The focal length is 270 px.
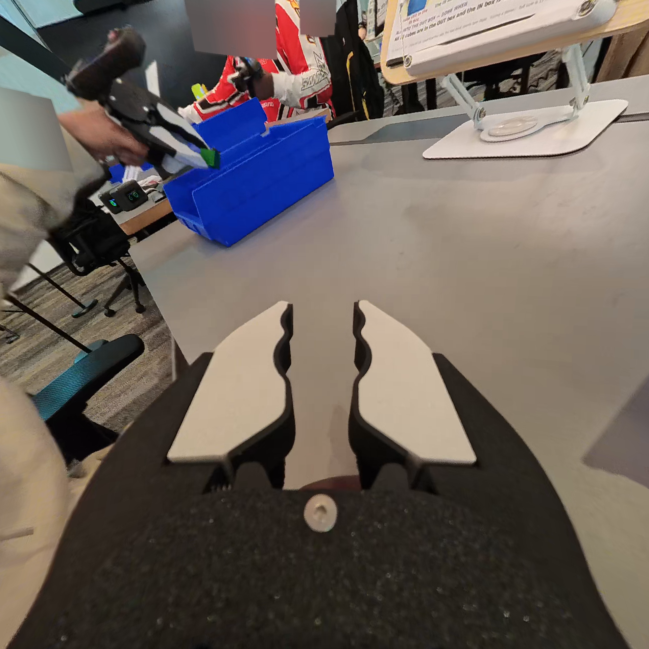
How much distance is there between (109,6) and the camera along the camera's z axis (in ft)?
8.542

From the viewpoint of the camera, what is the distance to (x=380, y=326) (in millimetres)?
107

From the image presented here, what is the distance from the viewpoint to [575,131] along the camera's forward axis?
35.6 centimetres

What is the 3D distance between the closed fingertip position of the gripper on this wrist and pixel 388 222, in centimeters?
26.4

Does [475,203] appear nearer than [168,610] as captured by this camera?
No

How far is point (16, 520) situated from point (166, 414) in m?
0.278

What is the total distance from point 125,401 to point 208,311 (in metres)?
1.503

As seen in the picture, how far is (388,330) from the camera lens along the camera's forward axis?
0.343ft

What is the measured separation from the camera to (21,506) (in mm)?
221

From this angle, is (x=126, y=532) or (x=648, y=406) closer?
(x=126, y=532)

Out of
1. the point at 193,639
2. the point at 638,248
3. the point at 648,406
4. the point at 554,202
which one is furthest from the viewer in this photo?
the point at 554,202

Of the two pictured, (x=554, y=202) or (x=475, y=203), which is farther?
(x=475, y=203)

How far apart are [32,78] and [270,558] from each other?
5525 mm

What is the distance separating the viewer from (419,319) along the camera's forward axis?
0.232 m

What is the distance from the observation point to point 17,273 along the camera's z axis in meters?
0.418

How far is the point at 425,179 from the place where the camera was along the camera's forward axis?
0.412 m

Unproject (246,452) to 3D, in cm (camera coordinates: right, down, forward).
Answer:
(-1.8, 3.0, 6.4)

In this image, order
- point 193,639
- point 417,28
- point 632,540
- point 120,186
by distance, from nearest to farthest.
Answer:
point 193,639, point 632,540, point 417,28, point 120,186

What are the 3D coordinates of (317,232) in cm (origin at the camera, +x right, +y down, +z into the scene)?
(-1.1, -13.9, 41.1)

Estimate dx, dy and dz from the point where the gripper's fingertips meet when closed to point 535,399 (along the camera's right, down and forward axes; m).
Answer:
(0.126, 0.054, 0.018)

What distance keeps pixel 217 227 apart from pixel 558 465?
19.03 inches

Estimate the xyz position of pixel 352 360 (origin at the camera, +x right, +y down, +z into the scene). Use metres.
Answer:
(0.023, 0.030, 0.225)

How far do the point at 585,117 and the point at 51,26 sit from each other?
4290 mm

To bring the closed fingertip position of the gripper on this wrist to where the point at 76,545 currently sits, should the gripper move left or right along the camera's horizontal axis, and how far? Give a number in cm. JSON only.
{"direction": "left", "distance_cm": 4.3}

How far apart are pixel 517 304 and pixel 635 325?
0.207 ft

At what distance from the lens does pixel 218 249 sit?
19.33 inches

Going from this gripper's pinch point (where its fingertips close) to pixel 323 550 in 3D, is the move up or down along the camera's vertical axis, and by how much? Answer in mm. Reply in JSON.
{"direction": "down", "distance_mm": 47}
